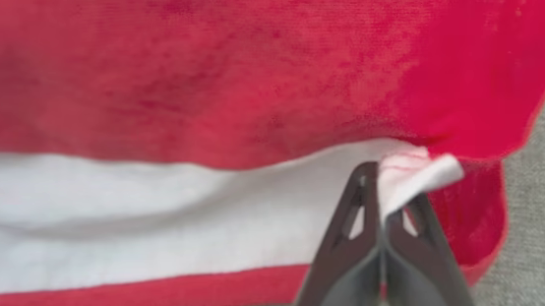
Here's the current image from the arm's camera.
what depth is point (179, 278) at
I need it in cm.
12.4 centimetres.
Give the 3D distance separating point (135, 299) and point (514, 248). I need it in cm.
9.4 centimetres.
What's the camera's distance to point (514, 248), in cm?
11.3 centimetres.
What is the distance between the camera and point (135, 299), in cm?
12.6 centimetres.
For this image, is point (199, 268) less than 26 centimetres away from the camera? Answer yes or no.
Yes.
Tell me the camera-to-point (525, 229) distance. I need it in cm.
11.5 centimetres.
